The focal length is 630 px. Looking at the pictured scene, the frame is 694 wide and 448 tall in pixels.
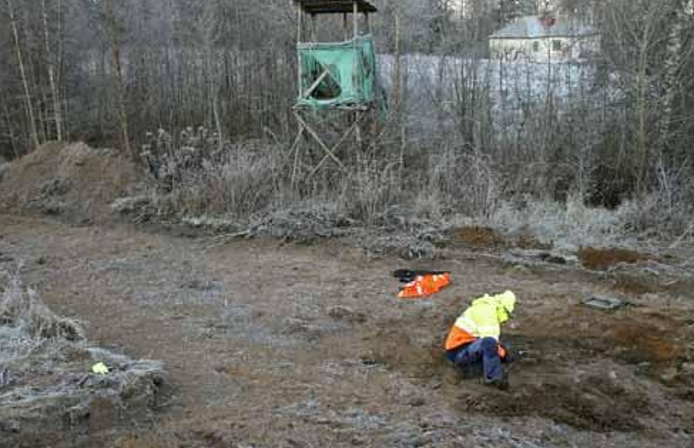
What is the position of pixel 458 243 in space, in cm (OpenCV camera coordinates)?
(170, 29, 956)

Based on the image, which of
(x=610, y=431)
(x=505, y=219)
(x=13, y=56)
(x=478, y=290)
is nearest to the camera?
(x=610, y=431)

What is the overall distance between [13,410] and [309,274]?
4.55 metres

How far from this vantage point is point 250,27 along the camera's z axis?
16.4m

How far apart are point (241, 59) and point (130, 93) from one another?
11.4 feet

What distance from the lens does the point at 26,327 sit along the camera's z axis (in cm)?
599

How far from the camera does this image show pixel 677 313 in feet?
22.3

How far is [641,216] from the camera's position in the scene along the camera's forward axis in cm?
980

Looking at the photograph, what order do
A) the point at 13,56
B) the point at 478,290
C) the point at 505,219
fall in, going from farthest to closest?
the point at 13,56, the point at 505,219, the point at 478,290

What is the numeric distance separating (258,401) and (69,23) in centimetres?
1522

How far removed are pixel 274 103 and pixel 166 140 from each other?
337 cm

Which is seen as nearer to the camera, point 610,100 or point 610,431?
point 610,431

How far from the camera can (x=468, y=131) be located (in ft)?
44.7

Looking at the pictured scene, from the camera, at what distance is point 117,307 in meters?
7.48

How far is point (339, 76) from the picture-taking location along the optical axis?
11025 millimetres

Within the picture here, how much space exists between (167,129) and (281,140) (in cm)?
414

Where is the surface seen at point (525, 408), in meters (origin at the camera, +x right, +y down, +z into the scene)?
(1.37, 1.41, 4.78)

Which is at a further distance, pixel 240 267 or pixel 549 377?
pixel 240 267

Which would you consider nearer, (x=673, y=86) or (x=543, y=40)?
(x=673, y=86)

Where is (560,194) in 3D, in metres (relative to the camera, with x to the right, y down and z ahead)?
(4.27, -0.58, 12.45)

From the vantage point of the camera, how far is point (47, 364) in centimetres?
526

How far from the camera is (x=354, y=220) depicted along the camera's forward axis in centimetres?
1050

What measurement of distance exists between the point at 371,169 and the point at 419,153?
2.38m
